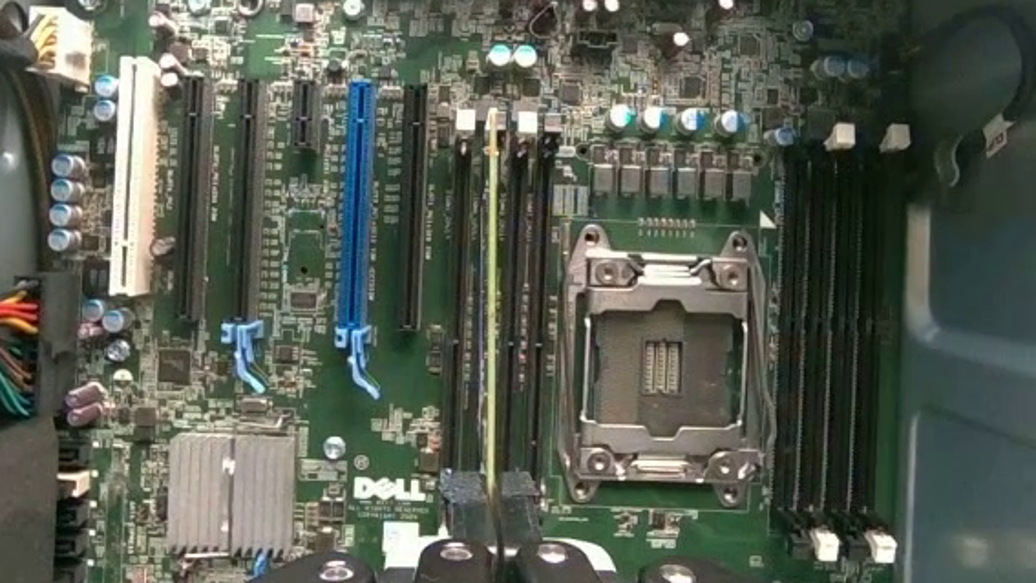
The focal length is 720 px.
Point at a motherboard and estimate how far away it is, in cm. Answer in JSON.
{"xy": [401, 234], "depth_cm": 26.8}
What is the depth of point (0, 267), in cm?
25.1
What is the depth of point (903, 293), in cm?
27.3
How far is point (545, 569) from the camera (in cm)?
10.7
